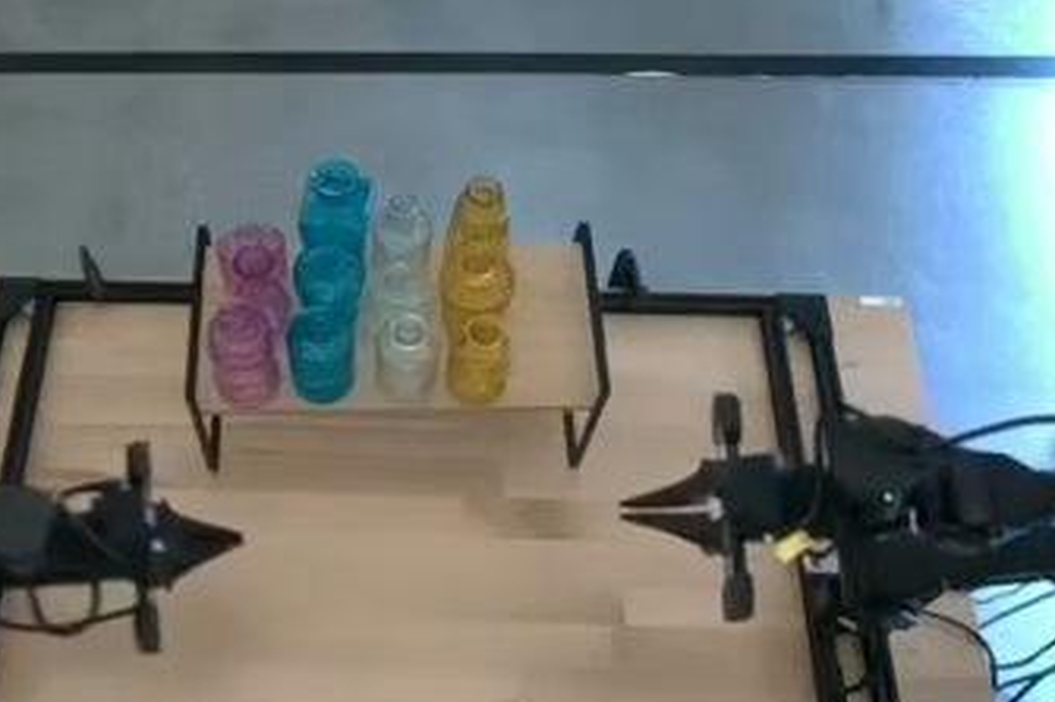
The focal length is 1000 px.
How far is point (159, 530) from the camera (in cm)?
88.2
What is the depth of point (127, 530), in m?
0.80
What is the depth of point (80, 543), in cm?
84.3
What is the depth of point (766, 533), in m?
0.73
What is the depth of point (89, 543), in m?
0.84
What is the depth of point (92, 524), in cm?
83.7
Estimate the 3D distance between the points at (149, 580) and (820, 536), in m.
0.55
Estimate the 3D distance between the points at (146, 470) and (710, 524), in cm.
47.3
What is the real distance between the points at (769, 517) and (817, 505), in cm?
6.9
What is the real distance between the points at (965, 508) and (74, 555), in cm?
69.5
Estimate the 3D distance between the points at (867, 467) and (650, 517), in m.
0.18
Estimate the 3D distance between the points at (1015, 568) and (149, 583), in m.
0.75
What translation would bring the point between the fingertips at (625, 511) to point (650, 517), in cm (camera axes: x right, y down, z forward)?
1.7, 0.4, -1.6
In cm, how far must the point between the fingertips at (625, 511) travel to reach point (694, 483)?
6.2
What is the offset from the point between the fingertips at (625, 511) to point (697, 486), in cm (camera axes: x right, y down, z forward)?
5.0, -2.2, -3.2
